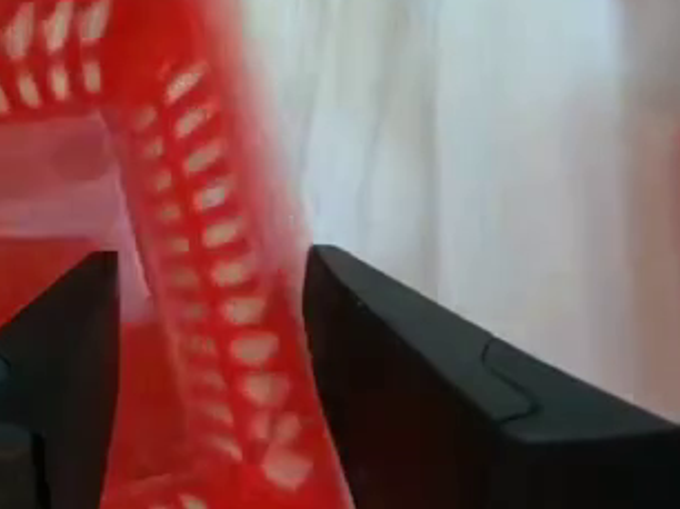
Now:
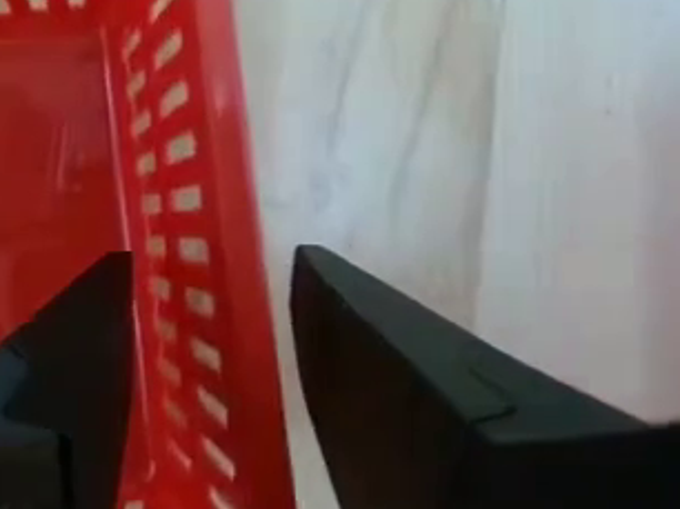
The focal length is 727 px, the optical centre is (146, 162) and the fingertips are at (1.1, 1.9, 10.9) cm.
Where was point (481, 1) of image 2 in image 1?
[415, 41]
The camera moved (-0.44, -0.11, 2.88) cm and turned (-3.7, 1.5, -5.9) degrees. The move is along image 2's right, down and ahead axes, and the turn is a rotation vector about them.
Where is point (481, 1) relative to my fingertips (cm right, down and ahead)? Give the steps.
Match in image 1: (415, 41)
Lens distortion: small
Without the rotation = (415, 41) rotated by (3.7, -1.5, 5.9) degrees = (410, 21)
Parallax in x = 410 - 481 = -71 px
Pixels from centre = 410 - 146 = 264 px
Depth = (focal length * move right - pixels from centre * move ahead) / parallax = (727 * (-0.44) - 264 * 2.88) / (-71) = (-319.88 - 760.32) / (-71) = -1080.2 / (-71) = 15.2 cm
Right of the camera = (x - centre x) * depth / focal length = (481 - 146) * 15.2 / 727 = 7.0 cm
Down from the camera = (y - centre y) * depth / focal length = (1 - 162) * 15.2 / 727 = -3.4 cm
Offset = (right, down, depth) - fingertips = (7.0, -3.4, 15.2) - (1.1, 1.9, 10.9) = (5.9, -5.3, 4.3) cm
Would closing now pinch that exact spot? no
